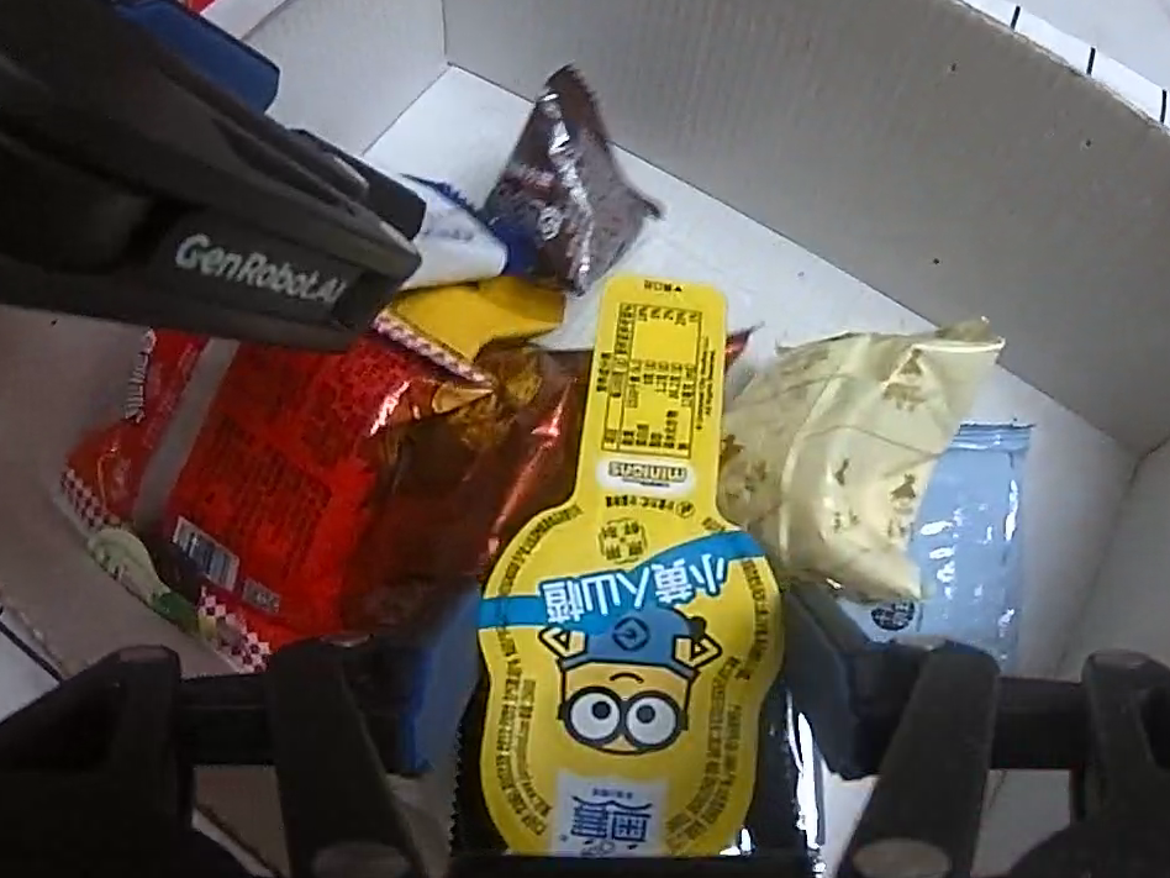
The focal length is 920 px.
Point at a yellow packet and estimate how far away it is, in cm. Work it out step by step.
Location: (630, 635)
Edge pixels: (495, 566), (768, 566)
Apparent size = 768 − 495 = 273 px
Real size ≈ 4.3 cm
Distance from the camera = focal length × real size / apparent size = 920 × 4.3 / 273 = 14.5 cm
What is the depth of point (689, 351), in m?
0.172
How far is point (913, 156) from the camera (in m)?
0.226
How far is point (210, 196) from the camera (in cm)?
8.6
